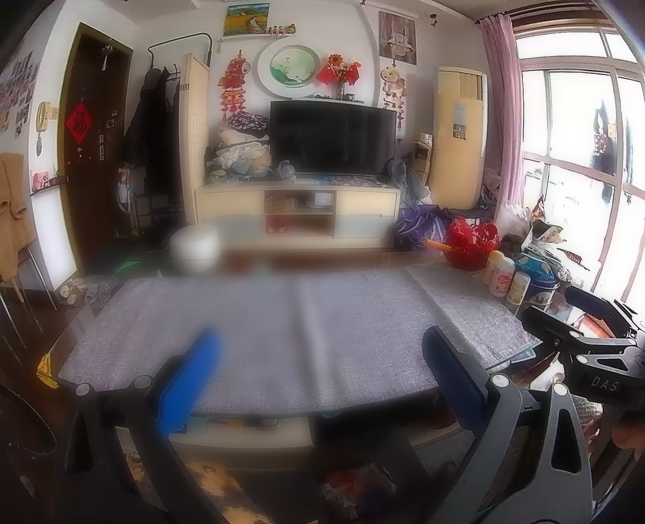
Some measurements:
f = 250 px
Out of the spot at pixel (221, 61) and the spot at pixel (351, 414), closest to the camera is the spot at pixel (351, 414).
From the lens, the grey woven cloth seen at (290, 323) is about 47.0cm away.
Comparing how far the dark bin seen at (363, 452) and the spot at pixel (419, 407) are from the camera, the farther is the spot at pixel (419, 407).
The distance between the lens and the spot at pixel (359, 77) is 178.5cm.
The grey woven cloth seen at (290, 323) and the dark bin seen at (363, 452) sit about 29.2cm from each other.
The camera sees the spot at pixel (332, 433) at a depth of 40.4cm.
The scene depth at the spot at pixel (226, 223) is 165.5cm.
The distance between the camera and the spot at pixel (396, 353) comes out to 39.9cm.
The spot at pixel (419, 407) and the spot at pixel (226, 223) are 161.0cm apart.
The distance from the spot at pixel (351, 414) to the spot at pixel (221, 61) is 251.9cm.
